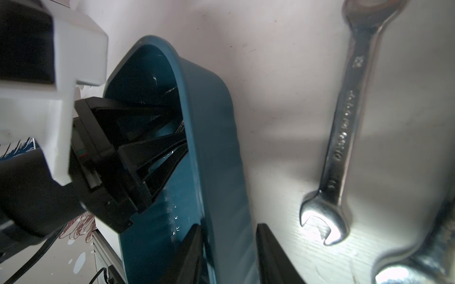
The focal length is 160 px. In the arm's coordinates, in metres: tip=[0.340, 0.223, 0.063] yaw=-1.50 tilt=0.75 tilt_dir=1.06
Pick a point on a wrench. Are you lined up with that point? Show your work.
Wrench: at (367, 20)
Going straight down, the gripper lands at: (228, 231)
Offset right in the image ≈ 0.059 m
Offset up in the image ≈ 0.113 m
Image right, in the arm's axes = (cos(yaw), sin(yaw)) = (cos(-1.50), sin(-1.50)) = (0.071, -0.997)
Image up, in the arm's axes = (-sin(yaw), cos(yaw)) = (0.997, 0.071)
Move = offset right × image right + offset up × image up = 0.059 × (0.071, -0.997) + 0.113 × (0.997, 0.071) = (0.117, -0.051) m
New position = tip + move = (0.340, 0.223) + (0.117, -0.051) = (0.457, 0.172) m
Distance to move = √(0.117² + (-0.051)²) = 0.128 m
Lined up (within 0.02 m)? 0.128 ≥ 0.02, so no
